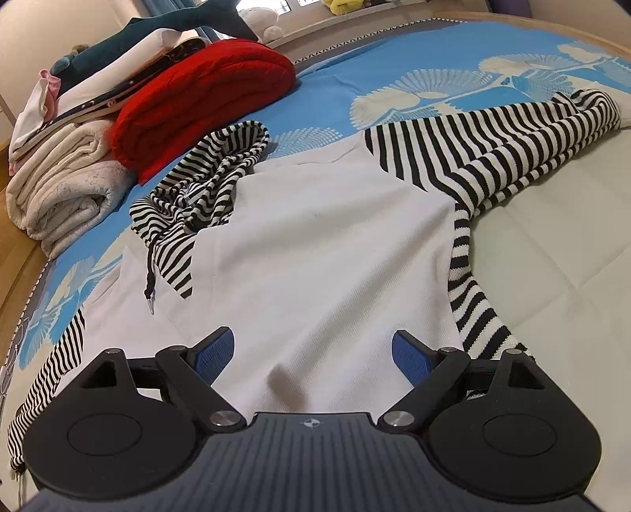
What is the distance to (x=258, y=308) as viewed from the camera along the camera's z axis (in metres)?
0.25

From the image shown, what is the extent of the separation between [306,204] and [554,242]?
23.5 cm

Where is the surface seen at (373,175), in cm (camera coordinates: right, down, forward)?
(6.4, -9.8, 30.5)

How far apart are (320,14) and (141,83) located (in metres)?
1.35

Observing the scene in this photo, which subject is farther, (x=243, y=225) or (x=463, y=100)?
(x=463, y=100)

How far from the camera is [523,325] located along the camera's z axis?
0.16m

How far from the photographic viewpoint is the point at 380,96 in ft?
1.59

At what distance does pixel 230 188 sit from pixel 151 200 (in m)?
0.17

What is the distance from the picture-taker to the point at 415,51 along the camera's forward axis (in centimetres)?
62.9

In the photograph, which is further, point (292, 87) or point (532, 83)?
point (292, 87)

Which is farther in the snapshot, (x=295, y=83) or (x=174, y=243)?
(x=295, y=83)

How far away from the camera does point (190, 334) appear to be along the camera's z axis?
0.26 metres

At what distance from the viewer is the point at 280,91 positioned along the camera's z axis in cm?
73.7

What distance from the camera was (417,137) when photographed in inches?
12.86

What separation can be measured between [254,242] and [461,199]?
0.626ft

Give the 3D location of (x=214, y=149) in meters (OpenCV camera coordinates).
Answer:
(-0.188, -0.218, 0.506)

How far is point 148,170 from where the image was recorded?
0.79 metres

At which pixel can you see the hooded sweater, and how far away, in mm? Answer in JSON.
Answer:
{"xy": [323, 244], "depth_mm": 258}
